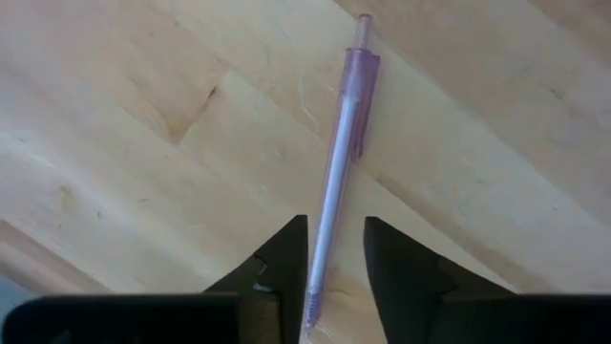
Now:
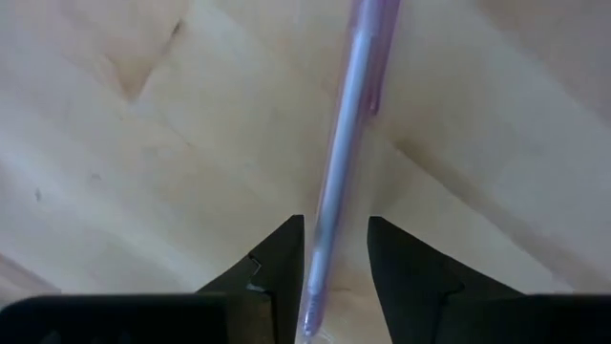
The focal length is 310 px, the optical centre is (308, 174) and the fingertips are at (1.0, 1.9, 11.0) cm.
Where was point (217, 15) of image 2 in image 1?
[242, 84]
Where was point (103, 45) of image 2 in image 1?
[156, 103]
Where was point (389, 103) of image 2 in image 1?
[371, 150]
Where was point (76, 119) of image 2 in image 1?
[132, 158]
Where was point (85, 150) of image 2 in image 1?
[137, 180]
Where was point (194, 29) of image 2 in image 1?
[225, 93]
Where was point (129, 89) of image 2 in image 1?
[174, 136]
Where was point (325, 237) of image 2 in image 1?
[323, 243]
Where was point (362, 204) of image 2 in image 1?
[352, 224]
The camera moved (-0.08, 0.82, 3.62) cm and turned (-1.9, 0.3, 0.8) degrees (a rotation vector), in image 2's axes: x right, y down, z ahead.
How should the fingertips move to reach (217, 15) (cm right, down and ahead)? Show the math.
In image 1: (242, 84)
Lens distortion: small
Without the rotation = (242, 84) rotated by (1.9, -0.3, -0.8) degrees = (238, 74)
Disparity in y = 74 − 15 = 59 px
Pixels from centre = 74 − 174 = -100 px
Depth = (focal length × move down − pixels from centre × move ahead) / disparity = (310 × 0.82 − (-100) × 3.62) / 59 = (254.2 − (-362)) / 59 = 616.2 / 59 = 10.4 cm
Right of the camera = (x − centre x) × depth / focal length = (217 − 308) × 10.4 / 310 = -3.1 cm
Down from the camera = (y − centre y) × depth / focal length = (15 − 174) × 10.4 / 310 = -5.3 cm
Offset = (right, down, depth) − fingertips = (-3.1, -5.3, 10.4) − (1.0, 1.9, 11.0) = (-4.1, -7.2, -0.6) cm
Would the fingertips close on that exact spot? no
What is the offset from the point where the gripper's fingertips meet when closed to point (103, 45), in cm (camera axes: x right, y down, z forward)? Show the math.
In image 1: (156, 103)
Lens distortion: small
Without the rotation = (156, 103) rotated by (1.9, -0.3, -0.8) degrees = (152, 94)
Disparity in x = 152 − 103 = 49 px
Pixels from centre = 152 − 308 = -156 px
Depth = (focal length × move right − pixels from centre × move ahead) / disparity = (310 × (-0.08) − (-156) × 3.62) / 49 = (-24.8 − (-564.72)) / 49 = 539.92 / 49 = 11.0 cm
Right of the camera = (x − centre x) × depth / focal length = (103 − 308) × 11.0 / 310 = -7.3 cm
Down from the camera = (y − centre y) × depth / focal length = (45 − 174) × 11.0 / 310 = -4.6 cm
Offset = (right, down, depth) − fingertips = (-7.3, -4.6, 11.0) − (1.0, 1.9, 11.0) = (-8.3, -6.5, 0.0) cm
Would the fingertips close on that exact spot? no
